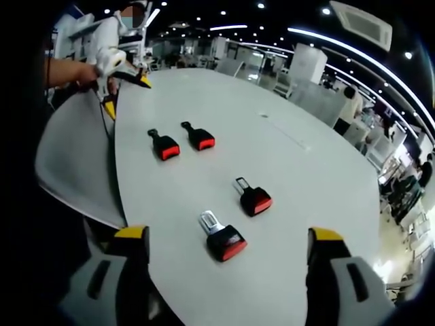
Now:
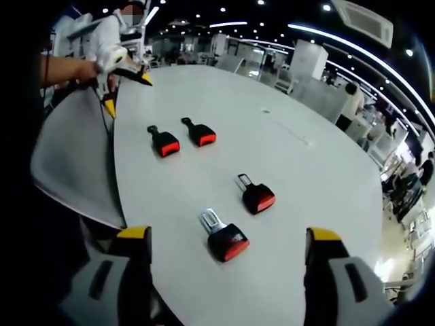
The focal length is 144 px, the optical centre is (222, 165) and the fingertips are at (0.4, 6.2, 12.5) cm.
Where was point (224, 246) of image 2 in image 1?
[222, 247]
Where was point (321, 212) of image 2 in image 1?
[318, 215]
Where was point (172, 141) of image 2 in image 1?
[172, 145]
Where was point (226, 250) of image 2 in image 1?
[224, 251]
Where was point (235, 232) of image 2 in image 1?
[233, 233]
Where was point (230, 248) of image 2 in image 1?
[228, 248]
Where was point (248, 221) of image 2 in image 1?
[245, 222]
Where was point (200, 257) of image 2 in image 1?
[198, 257]
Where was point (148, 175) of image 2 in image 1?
[149, 178]
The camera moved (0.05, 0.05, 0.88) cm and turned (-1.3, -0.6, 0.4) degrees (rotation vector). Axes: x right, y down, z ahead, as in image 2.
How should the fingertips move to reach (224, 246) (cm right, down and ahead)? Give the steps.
Match in image 1: (222, 247)
Lens distortion: too large to triangulate
Depth ≈ 17.9 cm
Right of the camera ≈ 0.2 cm
Down from the camera ≈ 11.3 cm
Offset = (right, down, depth) - fingertips = (0.2, 11.3, 17.9) - (0.4, 6.2, 12.5) = (-0.2, 5.1, 5.4) cm
Between the fingers? no
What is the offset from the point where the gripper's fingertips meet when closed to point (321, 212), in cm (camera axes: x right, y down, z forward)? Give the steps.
Match in image 1: (318, 215)
Lens distortion: too large to triangulate
Depth ≈ 26.2 cm
Right of the camera ≈ 23.0 cm
Down from the camera ≈ 10.9 cm
Offset = (right, down, depth) - fingertips = (23.0, 10.9, 26.2) - (0.4, 6.2, 12.5) = (22.6, 4.7, 13.7) cm
Between the fingers? no
